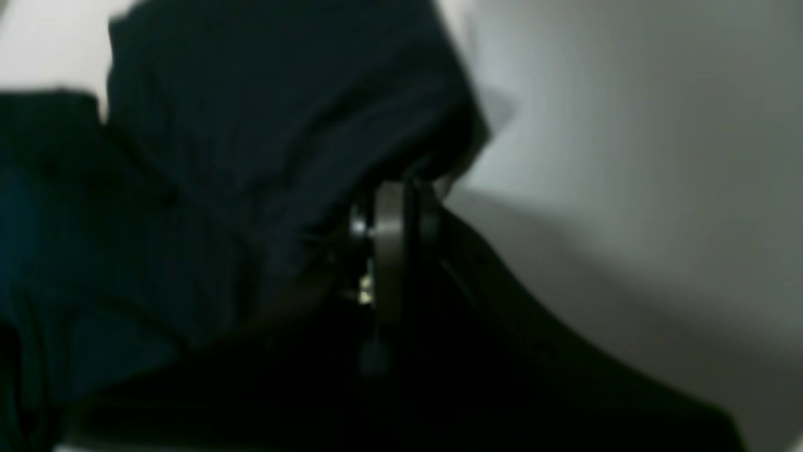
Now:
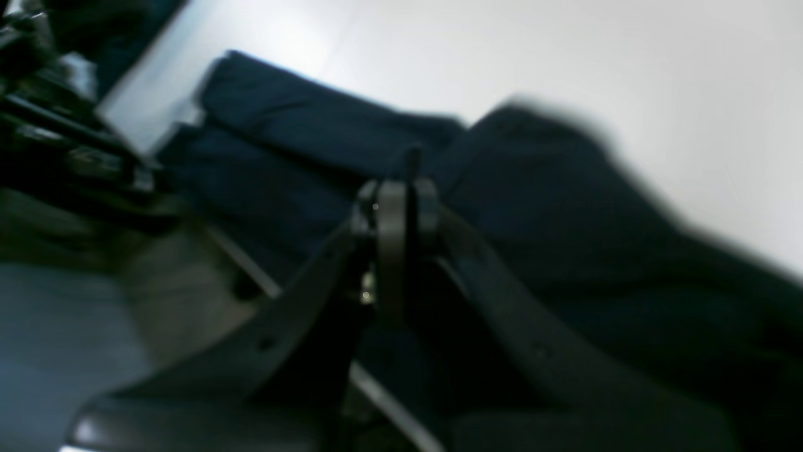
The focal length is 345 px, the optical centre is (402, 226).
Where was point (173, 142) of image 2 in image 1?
out of view
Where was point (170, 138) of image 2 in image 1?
out of view
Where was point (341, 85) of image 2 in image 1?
out of view
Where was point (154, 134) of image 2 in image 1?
out of view
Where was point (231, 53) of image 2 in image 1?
out of view
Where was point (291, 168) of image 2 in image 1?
out of view
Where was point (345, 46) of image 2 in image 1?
out of view
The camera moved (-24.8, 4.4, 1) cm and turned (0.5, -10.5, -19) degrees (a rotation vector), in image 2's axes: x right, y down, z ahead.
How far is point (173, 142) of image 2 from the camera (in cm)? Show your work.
Same point in image 1: out of view, so can't triangulate
Depth by eye ≈ 45.9 cm
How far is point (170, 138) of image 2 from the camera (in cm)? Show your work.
Same point in image 1: out of view, so can't triangulate
Depth by eye ≈ 46.9 cm
